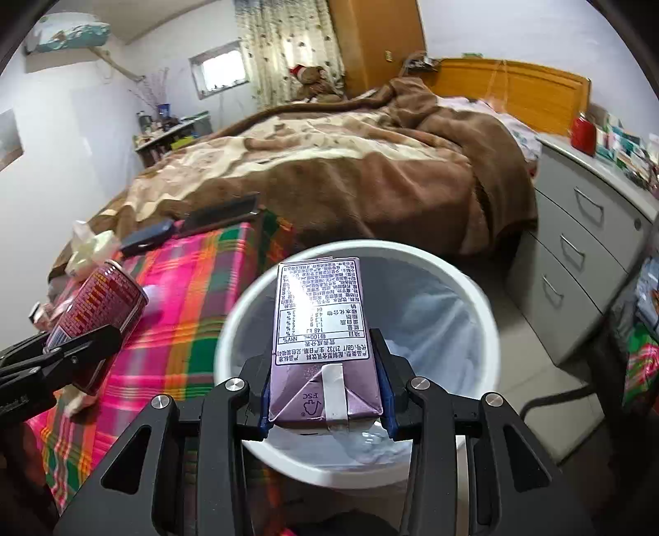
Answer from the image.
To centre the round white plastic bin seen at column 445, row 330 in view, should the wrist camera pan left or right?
Right
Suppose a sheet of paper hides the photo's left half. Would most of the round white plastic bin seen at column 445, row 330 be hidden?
No
